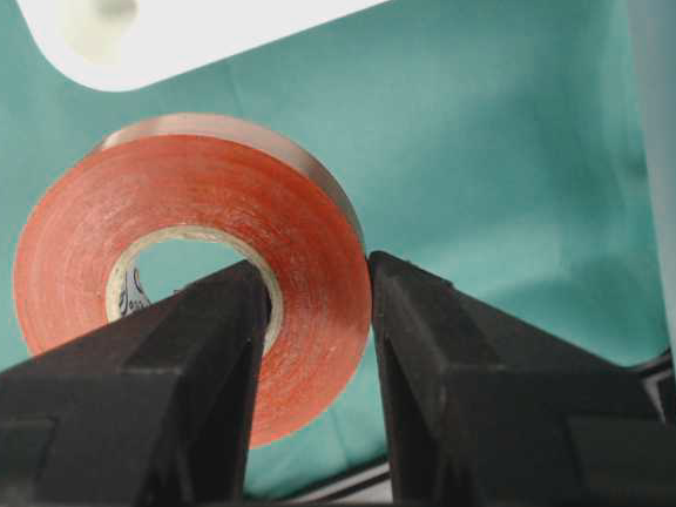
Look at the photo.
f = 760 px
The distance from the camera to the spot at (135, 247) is 15cm.
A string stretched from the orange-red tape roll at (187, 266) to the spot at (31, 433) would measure 32cm.
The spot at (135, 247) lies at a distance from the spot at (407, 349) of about 6cm.
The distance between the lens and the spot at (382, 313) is 14cm.
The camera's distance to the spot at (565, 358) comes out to 9cm.
